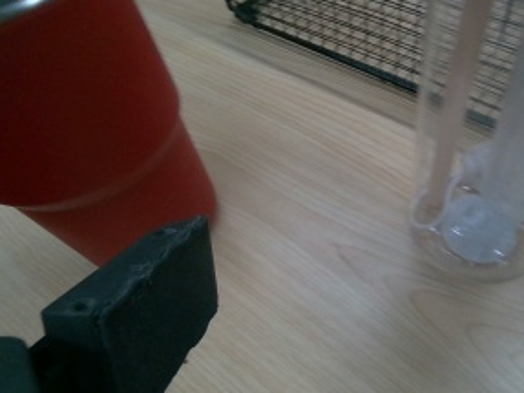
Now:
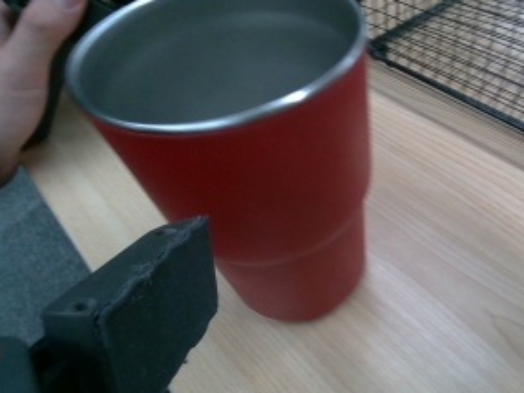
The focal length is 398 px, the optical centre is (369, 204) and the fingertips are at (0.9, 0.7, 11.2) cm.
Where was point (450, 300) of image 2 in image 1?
[298, 237]
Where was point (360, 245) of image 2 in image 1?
[207, 189]
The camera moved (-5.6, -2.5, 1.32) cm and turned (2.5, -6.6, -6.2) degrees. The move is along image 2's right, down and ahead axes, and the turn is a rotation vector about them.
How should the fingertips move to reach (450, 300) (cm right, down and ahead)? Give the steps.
Same point in image 1: (298, 237)
Lens distortion: small
Without the rotation = (298, 237) rotated by (-2.5, 6.6, 6.2) degrees = (340, 249)
Parallax in x = 340 − 450 = -110 px
Pixels from centre = 340 − 369 = -29 px
Depth = (focal length × move right − pixels from centre × move ahead) / parallax = (398 × (-5.6) − (-29) × 1.32) / (-110) = (-2228.8 − (-38.28)) / (-110) = -2190.52 / (-110) = 19.9 cm
Right of the camera = (x − centre x) × depth / focal length = (450 − 369) × 19.9 / 398 = 4.0 cm
Down from the camera = (y − centre y) × depth / focal length = (300 − 204) × 19.9 / 398 = 4.8 cm
Offset = (right, down, depth) − fingertips = (4.0, 4.8, 19.9) − (0.9, 0.7, 11.2) = (3.1, 4.1, 8.7) cm
Would the fingertips close on that exact spot? no
